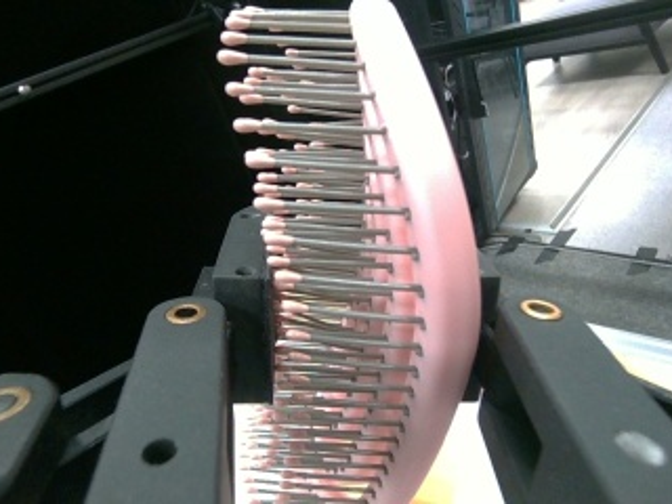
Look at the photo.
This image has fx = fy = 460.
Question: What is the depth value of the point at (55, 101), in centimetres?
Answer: It's about 99.3 centimetres away.

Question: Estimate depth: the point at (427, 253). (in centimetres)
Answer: 7.3 centimetres, roughly.

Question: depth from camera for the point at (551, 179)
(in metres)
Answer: Roughly 2.075 metres.

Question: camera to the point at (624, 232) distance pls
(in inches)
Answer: Roughly 64.0 inches from the viewpoint.

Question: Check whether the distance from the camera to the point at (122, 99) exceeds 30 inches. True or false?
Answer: True

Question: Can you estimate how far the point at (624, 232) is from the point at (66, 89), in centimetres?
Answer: Straight line: 174.8 centimetres.

